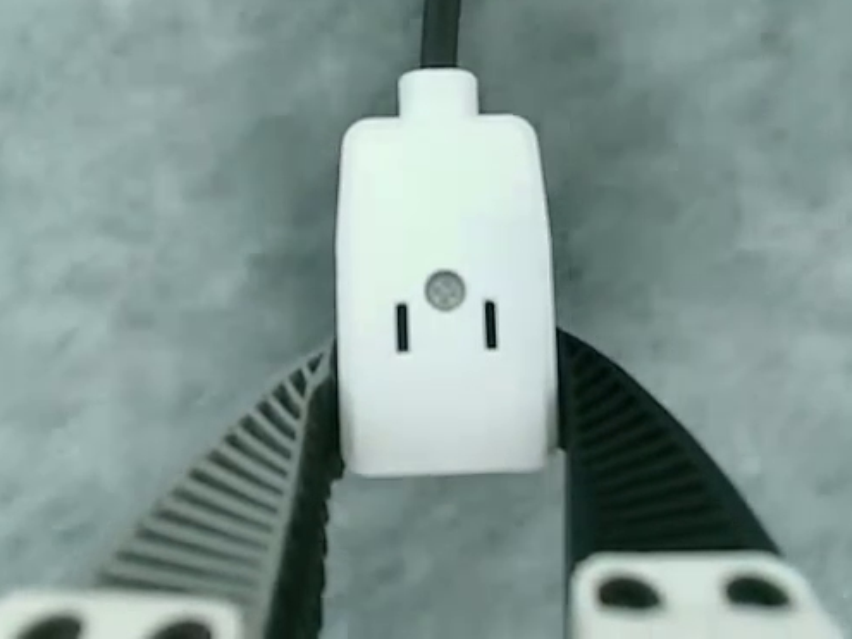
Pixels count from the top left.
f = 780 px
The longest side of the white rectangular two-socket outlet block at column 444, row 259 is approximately 0.053 meters.
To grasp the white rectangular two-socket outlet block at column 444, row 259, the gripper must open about 0.028 meters.
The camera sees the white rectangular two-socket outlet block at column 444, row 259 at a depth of 0.101 meters.
